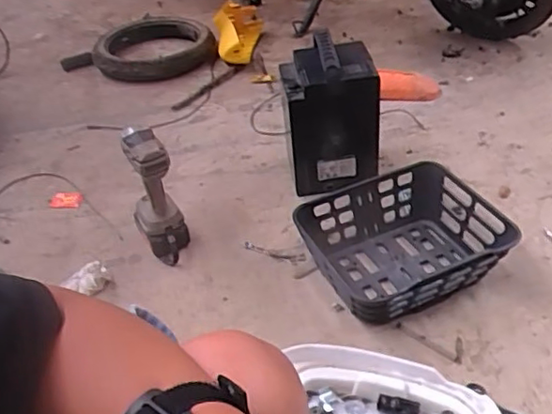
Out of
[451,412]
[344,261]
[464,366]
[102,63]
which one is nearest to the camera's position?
[451,412]

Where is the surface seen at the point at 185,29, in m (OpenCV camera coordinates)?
(-0.278, -0.544, 1.834)

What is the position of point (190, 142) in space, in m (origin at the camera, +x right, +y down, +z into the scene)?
(-0.212, -0.160, 1.482)

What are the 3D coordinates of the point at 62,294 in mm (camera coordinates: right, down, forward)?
(-144, 59, 407)

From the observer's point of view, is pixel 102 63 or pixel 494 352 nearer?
pixel 494 352

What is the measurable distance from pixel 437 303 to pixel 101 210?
2.351 ft

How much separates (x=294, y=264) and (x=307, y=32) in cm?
98.4

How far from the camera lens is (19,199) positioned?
52.81 inches

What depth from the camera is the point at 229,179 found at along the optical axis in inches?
53.71

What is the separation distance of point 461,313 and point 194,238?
53.4cm

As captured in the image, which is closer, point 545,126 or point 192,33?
point 545,126

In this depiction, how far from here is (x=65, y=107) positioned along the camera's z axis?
5.408 ft

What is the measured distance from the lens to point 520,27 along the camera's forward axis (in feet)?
5.92

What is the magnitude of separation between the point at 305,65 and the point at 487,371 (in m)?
0.65

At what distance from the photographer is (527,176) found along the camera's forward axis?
1325 mm

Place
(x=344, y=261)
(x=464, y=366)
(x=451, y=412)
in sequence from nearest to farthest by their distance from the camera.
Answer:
(x=451, y=412) → (x=464, y=366) → (x=344, y=261)

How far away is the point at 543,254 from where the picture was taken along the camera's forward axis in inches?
44.79

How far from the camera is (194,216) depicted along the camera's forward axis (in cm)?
128.0

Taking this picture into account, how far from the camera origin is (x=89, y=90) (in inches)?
66.62

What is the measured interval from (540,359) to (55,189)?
1040mm

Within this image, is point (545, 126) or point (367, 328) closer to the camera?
point (367, 328)

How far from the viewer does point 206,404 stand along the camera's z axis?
1.070 ft

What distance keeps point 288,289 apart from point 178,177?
16.56 inches
